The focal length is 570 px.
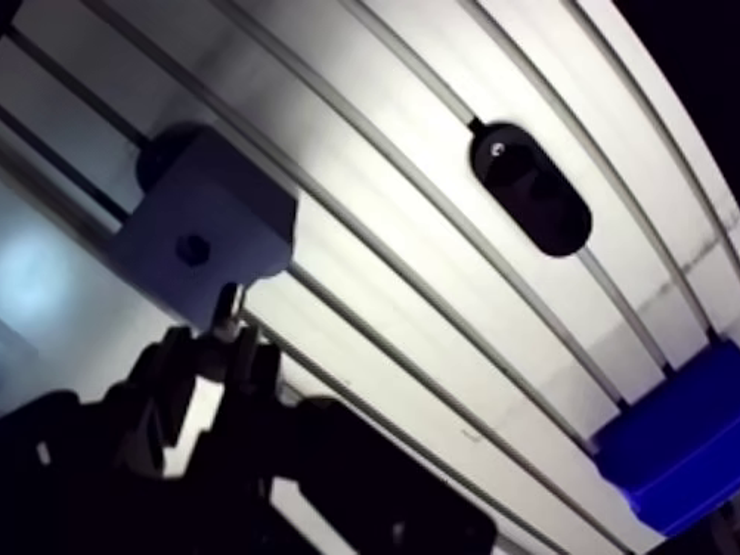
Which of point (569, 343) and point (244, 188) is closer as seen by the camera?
point (244, 188)

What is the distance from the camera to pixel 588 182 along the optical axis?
0.355 meters

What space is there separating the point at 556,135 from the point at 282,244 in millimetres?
187

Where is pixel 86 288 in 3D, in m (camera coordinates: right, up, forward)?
(-0.196, -0.007, 0.358)

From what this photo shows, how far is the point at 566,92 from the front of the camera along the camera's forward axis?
12.91 inches

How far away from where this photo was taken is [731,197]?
14.35 inches

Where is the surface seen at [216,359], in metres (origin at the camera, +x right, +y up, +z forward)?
(-0.046, -0.025, 0.165)

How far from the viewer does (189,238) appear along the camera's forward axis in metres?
0.293

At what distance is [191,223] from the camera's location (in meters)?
0.281

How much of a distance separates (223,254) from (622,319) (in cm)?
29.9

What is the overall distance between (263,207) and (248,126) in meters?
0.067

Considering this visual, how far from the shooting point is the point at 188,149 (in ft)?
0.892

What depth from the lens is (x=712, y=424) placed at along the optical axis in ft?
1.242

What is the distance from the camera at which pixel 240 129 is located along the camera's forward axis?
13.16 inches

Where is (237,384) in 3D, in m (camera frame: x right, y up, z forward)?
(-0.032, -0.026, 0.133)

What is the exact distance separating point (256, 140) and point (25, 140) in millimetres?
159

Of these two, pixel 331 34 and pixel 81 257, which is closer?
pixel 331 34

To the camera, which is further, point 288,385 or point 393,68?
point 288,385

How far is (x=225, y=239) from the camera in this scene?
0.286 m

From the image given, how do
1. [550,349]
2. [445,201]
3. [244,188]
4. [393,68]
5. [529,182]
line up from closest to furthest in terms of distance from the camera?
[244,188] → [393,68] → [529,182] → [445,201] → [550,349]

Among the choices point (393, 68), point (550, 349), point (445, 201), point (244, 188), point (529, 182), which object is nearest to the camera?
point (244, 188)

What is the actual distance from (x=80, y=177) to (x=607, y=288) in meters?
0.385

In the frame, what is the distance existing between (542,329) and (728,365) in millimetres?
179
